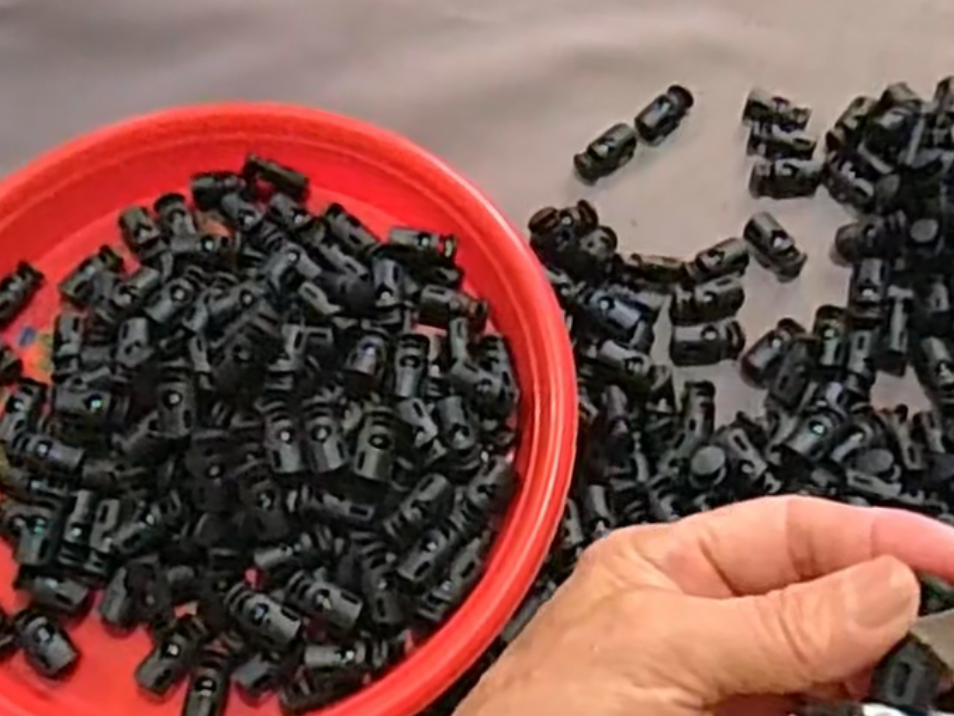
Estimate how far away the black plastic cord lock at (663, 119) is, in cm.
46.7
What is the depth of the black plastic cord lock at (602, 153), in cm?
45.8
